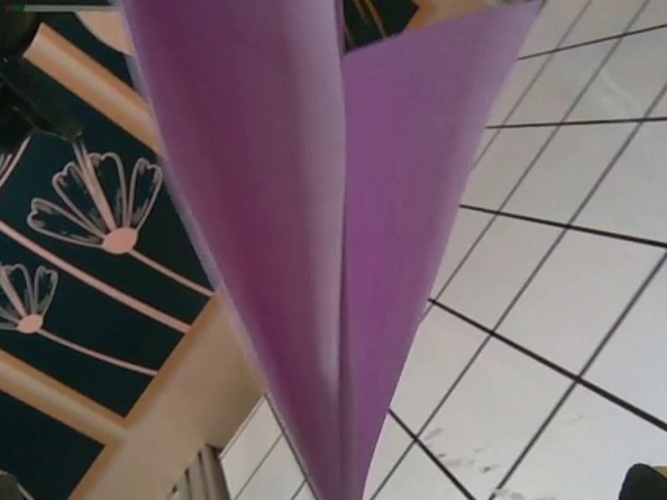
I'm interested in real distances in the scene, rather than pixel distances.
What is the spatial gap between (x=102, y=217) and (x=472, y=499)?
544 mm

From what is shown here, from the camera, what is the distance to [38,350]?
737 millimetres

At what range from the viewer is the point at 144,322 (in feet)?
2.52

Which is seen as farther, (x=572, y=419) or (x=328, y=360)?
(x=572, y=419)

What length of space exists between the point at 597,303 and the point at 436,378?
14.4cm

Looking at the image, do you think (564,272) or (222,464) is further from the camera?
(222,464)

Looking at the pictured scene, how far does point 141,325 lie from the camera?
768mm

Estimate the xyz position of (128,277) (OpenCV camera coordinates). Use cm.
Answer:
(-25.5, 3.4, 75.6)

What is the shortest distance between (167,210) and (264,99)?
27.04 inches

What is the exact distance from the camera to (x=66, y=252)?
0.73 m

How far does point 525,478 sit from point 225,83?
340 mm

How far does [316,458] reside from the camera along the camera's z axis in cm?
10.0

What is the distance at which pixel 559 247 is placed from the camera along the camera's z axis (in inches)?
18.62

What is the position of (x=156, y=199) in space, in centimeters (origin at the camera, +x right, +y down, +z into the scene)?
(-21.7, -6.2, 75.2)

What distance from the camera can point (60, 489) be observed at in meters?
0.77

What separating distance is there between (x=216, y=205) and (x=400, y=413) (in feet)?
1.44

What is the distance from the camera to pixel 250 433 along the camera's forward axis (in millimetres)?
722

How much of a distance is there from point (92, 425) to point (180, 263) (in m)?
0.24

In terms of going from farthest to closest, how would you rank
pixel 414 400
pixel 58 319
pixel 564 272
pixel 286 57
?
pixel 58 319 > pixel 414 400 > pixel 564 272 > pixel 286 57

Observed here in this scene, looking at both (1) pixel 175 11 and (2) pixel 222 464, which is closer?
(1) pixel 175 11

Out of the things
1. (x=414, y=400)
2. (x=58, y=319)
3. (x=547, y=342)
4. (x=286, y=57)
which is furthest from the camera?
(x=58, y=319)

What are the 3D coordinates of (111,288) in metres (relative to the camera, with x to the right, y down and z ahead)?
(-0.275, 0.047, 0.752)

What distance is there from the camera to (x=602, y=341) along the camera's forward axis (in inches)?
15.16
